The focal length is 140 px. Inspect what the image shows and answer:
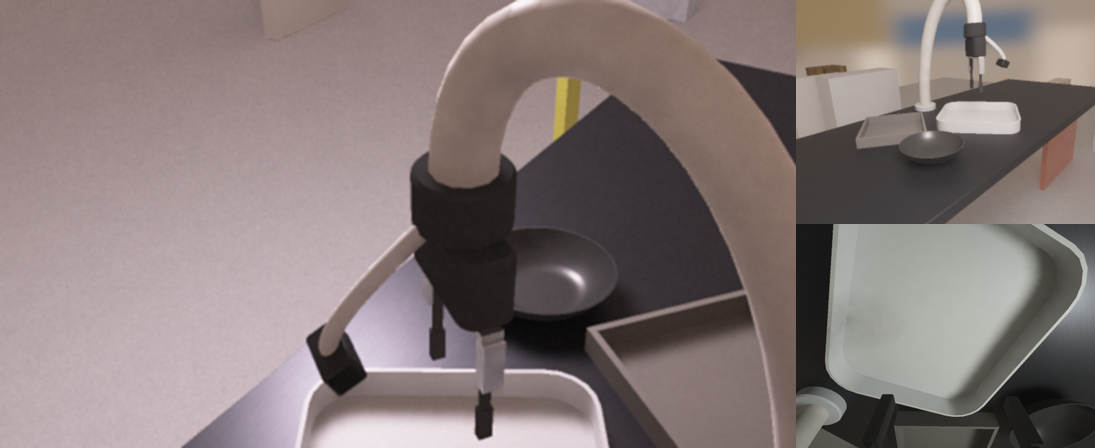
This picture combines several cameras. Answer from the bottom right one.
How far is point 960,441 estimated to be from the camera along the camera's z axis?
350 mm

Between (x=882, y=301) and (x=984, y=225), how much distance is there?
0.142 m

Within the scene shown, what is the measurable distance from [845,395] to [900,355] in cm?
15.2

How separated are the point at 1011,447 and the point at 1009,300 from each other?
15.87 inches

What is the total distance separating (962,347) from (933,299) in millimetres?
86

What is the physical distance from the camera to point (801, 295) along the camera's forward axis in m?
0.166

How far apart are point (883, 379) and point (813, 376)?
121 mm

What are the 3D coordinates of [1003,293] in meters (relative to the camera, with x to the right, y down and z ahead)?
(0.072, -0.054, 0.181)

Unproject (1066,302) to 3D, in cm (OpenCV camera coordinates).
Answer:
(13.5, -3.7, 16.6)

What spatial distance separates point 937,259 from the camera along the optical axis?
15.7cm

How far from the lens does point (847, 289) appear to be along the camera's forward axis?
15.9 centimetres

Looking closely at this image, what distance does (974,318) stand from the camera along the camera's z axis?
0.639 ft

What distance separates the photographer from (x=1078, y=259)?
140 millimetres

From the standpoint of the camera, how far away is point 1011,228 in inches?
5.77

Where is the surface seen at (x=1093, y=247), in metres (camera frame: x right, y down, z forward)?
(0.165, -0.099, 0.168)

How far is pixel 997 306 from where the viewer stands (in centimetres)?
18.9

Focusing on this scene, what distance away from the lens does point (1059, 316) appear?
16.8cm
